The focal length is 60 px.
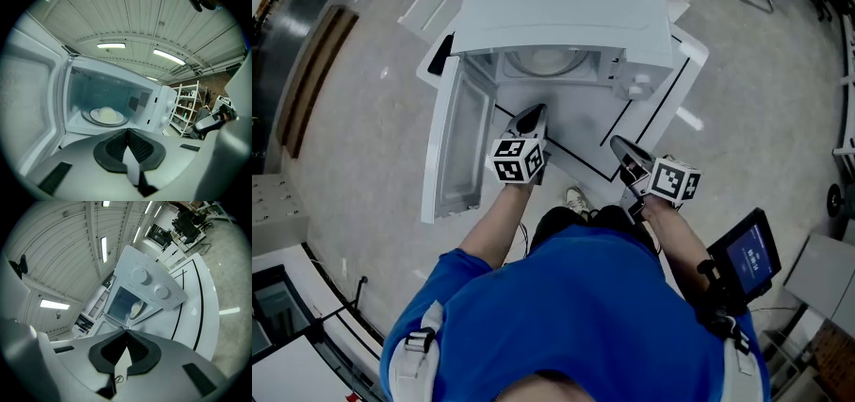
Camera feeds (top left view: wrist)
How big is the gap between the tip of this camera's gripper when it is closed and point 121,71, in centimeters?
14.9

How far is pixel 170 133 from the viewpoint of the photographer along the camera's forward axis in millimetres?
1728

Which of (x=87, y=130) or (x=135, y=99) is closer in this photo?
(x=87, y=130)

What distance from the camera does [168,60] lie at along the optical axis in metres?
2.16

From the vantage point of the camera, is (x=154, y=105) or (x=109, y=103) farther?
(x=109, y=103)

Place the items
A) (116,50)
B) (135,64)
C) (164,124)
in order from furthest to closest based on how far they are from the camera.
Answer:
(135,64), (116,50), (164,124)

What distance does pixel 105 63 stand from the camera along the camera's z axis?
14.4 cm

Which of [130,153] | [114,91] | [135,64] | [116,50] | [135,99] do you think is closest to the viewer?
[130,153]

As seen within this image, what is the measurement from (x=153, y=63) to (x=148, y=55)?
70.2 centimetres

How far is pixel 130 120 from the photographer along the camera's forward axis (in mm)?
293

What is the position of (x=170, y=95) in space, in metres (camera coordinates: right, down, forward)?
(0.187, -0.020, 0.223)

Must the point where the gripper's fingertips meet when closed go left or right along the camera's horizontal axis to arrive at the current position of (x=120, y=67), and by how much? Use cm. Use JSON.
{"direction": "left", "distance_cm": 2.5}

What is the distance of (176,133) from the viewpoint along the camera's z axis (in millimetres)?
1667

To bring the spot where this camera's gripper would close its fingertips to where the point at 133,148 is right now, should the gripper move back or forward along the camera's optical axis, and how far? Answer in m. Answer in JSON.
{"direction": "back", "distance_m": 0.033}

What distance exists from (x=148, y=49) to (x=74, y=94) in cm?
288.7

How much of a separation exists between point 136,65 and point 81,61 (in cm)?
390.9

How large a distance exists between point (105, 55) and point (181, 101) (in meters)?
5.16

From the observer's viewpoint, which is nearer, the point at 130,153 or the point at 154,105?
the point at 130,153

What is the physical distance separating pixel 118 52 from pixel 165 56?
2244 millimetres

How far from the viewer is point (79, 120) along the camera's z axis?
0.18 m

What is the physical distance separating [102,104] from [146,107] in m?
0.31

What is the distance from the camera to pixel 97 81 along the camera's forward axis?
365 mm

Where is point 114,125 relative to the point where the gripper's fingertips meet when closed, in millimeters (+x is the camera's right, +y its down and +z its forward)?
(-55, 47, 107)

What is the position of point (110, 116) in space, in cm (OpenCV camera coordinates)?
(-6.9, 6.9, 24.5)

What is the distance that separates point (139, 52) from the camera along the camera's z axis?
2.25m

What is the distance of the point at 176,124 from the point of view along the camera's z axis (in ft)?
7.18

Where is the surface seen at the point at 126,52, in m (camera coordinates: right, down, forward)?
(-0.004, -2.355, 2.487)
